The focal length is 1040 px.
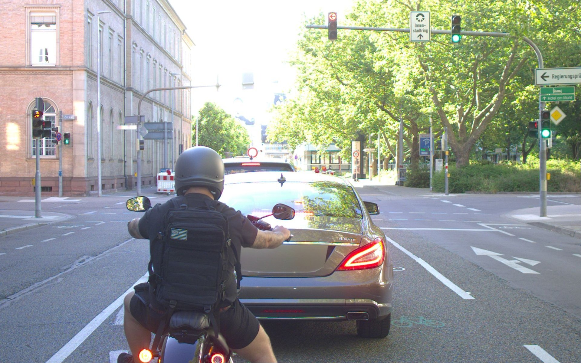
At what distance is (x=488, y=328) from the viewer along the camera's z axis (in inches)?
384

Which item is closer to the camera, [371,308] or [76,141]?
[371,308]

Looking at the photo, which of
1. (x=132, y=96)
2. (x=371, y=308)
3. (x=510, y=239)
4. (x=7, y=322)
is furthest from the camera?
(x=132, y=96)

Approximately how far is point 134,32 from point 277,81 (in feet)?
41.6

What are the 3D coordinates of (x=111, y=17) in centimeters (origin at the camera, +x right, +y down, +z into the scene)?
(-904, -815, 5294)

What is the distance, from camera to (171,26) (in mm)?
76478

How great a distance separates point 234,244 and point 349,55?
240 ft

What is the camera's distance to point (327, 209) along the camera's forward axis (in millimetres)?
8906

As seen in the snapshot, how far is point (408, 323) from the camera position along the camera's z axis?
9.94m

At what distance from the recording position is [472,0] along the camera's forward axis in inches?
2061

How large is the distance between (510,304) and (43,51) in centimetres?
4054

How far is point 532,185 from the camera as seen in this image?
171 ft

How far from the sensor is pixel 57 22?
159 feet

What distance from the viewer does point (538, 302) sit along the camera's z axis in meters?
11.7

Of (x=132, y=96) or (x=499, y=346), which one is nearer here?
(x=499, y=346)

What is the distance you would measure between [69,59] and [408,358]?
1662 inches

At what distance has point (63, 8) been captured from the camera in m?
48.3

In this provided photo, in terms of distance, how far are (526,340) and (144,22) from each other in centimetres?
5542

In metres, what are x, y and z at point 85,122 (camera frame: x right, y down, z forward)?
(-9.47, -2.57, 48.28)

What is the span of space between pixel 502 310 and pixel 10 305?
5.43 meters

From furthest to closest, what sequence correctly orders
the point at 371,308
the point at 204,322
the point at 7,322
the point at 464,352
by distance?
the point at 7,322 → the point at 464,352 → the point at 371,308 → the point at 204,322

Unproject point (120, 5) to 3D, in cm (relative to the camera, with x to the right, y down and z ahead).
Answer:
(-900, -914, 5543)
